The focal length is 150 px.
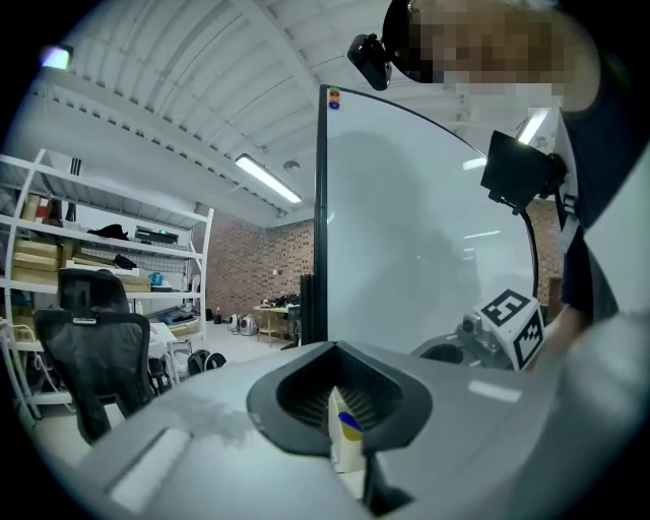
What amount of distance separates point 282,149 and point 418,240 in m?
2.13

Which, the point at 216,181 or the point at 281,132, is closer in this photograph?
the point at 281,132

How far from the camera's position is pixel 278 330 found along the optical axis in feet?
9.47

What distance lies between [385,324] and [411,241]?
165mm

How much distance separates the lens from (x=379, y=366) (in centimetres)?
7.0

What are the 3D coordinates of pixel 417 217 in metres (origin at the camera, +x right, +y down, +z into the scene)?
(0.189, -0.094, 0.286)

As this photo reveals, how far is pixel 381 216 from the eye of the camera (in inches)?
10.55

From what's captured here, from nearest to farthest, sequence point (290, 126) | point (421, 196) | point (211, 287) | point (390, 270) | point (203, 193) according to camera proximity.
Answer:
1. point (390, 270)
2. point (421, 196)
3. point (290, 126)
4. point (203, 193)
5. point (211, 287)

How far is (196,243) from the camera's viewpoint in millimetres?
3943

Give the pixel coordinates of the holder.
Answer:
(345, 447)

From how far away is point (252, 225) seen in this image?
3.57 metres

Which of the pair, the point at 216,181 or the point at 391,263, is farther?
the point at 216,181

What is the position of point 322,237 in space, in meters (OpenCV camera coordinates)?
(-0.007, -0.040, 0.235)

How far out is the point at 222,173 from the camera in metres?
1.79

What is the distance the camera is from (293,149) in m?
1.69

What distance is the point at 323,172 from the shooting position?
9.92 inches

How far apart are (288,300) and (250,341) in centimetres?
122.9

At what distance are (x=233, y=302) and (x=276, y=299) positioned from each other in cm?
172.4
